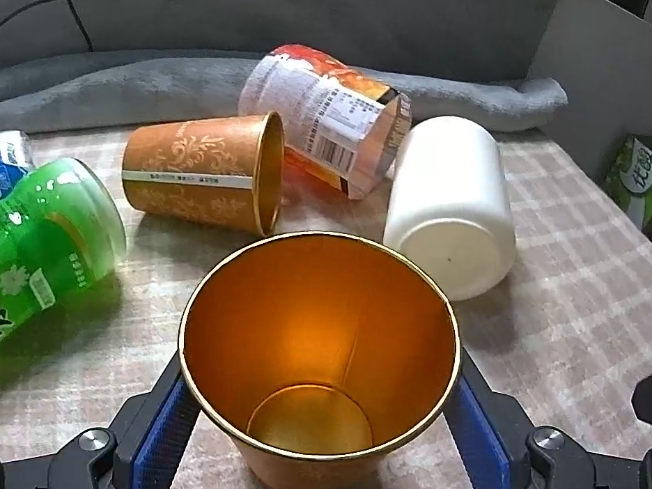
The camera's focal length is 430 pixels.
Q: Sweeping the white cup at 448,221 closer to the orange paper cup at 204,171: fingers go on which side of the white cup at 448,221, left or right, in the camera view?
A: right
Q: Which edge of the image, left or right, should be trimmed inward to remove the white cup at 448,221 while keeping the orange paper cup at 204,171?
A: right
